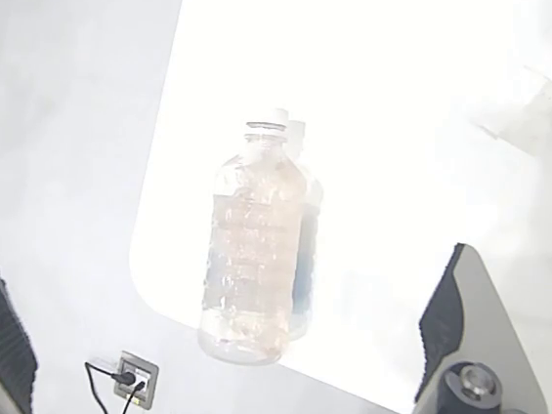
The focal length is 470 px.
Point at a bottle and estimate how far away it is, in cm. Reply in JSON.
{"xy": [259, 186], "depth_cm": 34.1}
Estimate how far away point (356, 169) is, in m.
0.34
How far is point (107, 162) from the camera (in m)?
1.19
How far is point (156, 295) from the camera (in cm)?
41.7
